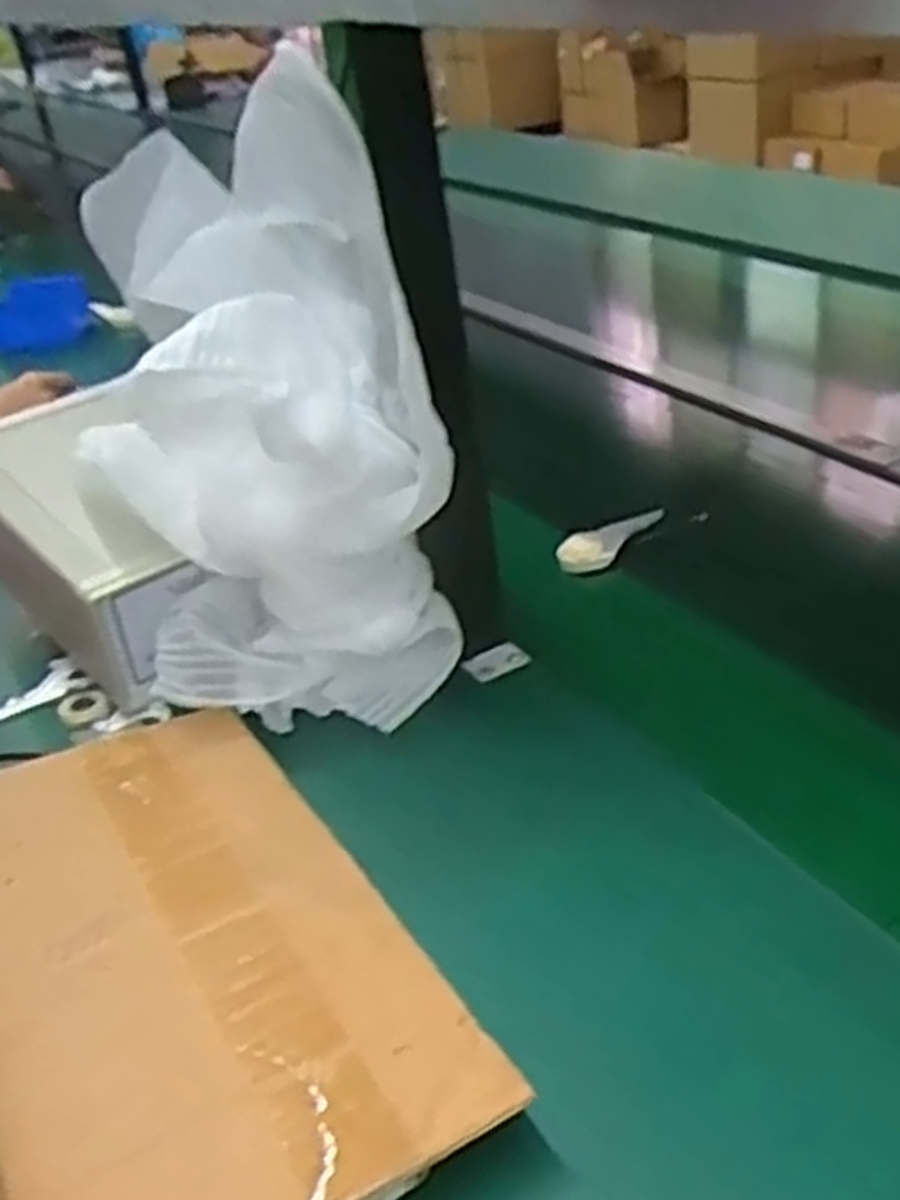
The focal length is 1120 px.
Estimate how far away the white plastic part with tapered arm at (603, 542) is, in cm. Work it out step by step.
Edge pixels: (555, 549), (663, 519)
Real size ≈ 9.5 cm
Size in pixels = √((663 - 555)² + (549 - 519)²) = 112 px
Depth = focal length · real size / size in pixels = 1120 · 9.5 / 112 = 95.0 cm
